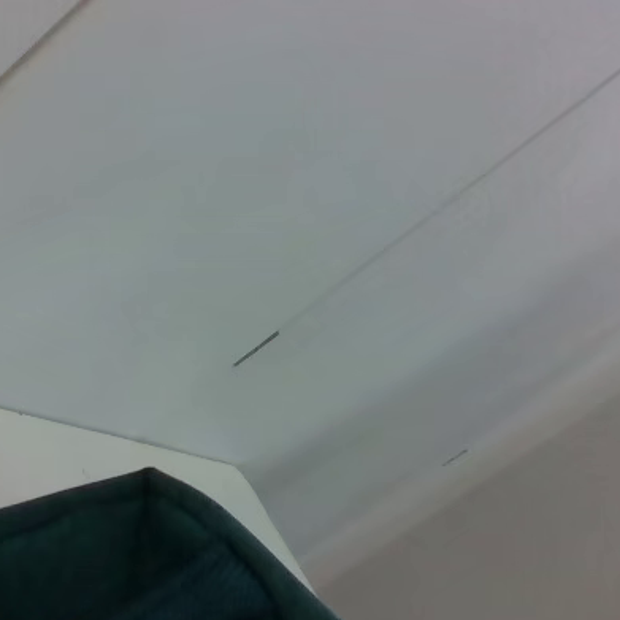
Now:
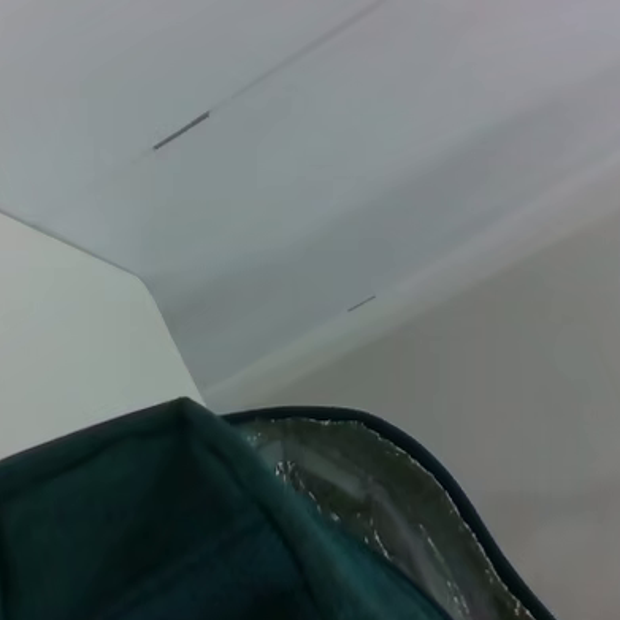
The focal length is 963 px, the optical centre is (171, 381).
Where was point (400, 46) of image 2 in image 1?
[439, 257]
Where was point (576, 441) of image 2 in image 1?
out of view
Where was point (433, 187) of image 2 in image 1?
[500, 353]
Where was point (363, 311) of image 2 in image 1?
[458, 463]
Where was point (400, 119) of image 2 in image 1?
[453, 307]
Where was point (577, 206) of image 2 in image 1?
out of view
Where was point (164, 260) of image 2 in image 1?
[255, 447]
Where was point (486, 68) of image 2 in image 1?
[525, 258]
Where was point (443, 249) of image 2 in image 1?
[525, 400]
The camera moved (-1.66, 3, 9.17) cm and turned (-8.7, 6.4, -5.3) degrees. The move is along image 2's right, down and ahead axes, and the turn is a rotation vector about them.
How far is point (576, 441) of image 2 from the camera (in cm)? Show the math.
Match in image 1: out of view, so can't triangulate
Estimated depth ≈ 151.8 cm
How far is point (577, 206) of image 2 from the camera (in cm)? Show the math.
Match in image 1: out of view, so can't triangulate
Estimated depth ≈ 132.4 cm
